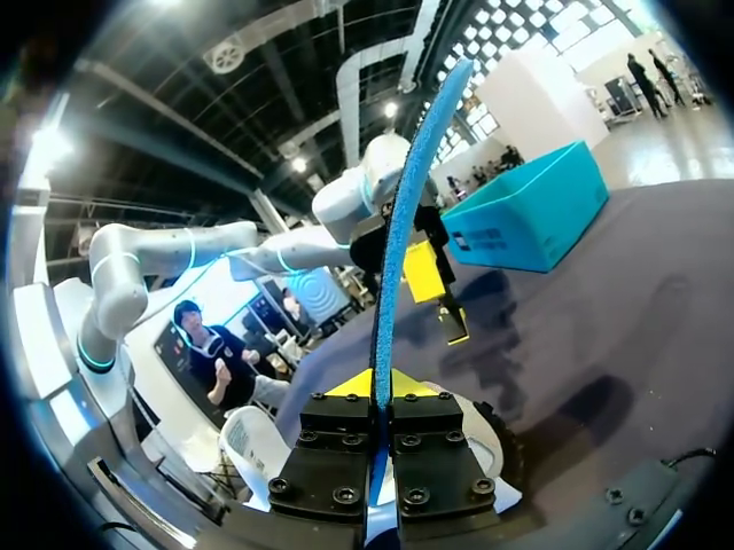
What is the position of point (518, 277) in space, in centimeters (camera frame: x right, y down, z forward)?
(24.0, -0.7, 37.9)

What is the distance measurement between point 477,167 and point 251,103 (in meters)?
6.198

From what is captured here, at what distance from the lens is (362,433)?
7.3 centimetres

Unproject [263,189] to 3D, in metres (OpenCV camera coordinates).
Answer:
(-3.340, -2.570, 5.796)

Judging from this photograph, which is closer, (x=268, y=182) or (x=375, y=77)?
(x=375, y=77)

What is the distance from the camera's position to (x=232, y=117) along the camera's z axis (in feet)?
10.564

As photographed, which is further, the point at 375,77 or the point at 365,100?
the point at 365,100

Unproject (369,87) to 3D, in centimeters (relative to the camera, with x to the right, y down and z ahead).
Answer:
(-34.3, -503.7, 476.8)

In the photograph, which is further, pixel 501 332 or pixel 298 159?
pixel 298 159

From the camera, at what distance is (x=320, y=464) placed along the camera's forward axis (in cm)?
5.6

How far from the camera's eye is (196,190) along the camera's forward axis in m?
4.053

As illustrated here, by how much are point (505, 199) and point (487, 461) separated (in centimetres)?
33.8

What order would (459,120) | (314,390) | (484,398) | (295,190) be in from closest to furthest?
(484,398) → (314,390) → (459,120) → (295,190)

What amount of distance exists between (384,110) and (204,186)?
5.349 meters

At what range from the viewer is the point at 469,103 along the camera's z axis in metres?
5.084

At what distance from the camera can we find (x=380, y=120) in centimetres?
624.9

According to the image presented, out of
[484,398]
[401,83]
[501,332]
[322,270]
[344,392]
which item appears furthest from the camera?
[401,83]

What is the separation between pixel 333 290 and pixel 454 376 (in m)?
3.157

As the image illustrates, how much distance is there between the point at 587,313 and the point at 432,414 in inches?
9.89

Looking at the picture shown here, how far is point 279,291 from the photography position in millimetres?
4760

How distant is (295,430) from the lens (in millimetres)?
400

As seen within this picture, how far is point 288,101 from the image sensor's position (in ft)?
12.620

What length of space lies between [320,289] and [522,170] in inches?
120.27
